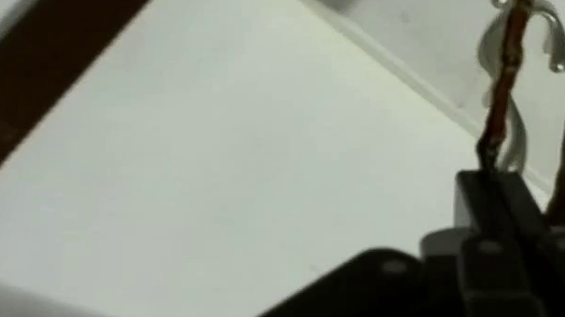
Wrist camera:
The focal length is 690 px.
The camera depth at pixel [467, 167] is 15 inches.
Pixel [263, 99] is at a depth of 13 inches.
From the camera's viewpoint, the farther of pixel [283, 219] and pixel [163, 59] is pixel [283, 219].
distance from pixel [330, 44] to pixel [283, 219] is roughly 4 inches
distance from pixel [467, 167] to pixel [263, 99] is roughly 6 inches
Relative to the camera, pixel [211, 85] sits at a depth of 12 inches.
